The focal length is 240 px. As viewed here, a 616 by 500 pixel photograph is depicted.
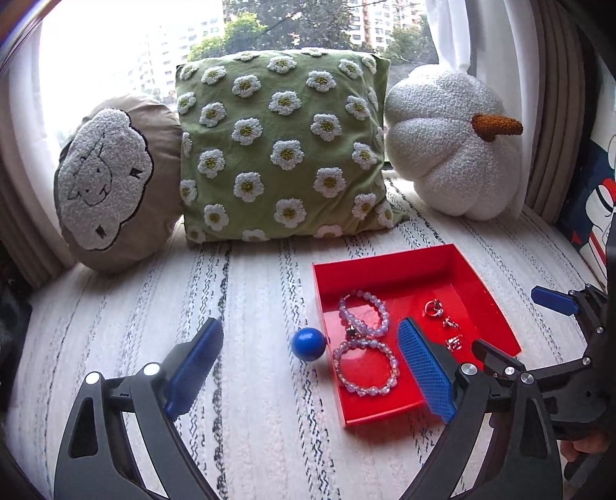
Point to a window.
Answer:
[269,27]

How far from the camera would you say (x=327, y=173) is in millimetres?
329

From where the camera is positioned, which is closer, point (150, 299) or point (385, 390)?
point (385, 390)

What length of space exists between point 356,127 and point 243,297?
1.014 feet

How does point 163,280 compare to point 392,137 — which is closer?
point 163,280

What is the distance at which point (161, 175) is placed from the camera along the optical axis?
333 mm

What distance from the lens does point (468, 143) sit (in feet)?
1.026

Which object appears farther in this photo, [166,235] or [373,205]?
[166,235]

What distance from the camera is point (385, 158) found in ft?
1.840

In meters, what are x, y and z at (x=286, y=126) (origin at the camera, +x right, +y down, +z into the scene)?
(-0.030, -0.190, 0.311)

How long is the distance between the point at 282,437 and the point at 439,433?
159mm

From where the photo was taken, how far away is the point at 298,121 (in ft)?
1.019

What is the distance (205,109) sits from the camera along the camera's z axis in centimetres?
30.7

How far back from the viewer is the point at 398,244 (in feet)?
1.214

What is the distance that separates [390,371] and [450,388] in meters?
0.178

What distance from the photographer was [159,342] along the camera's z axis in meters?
0.260

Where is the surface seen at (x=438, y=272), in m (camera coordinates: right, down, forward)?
(0.190, 0.025, 0.307)

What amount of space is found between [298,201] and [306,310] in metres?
0.157
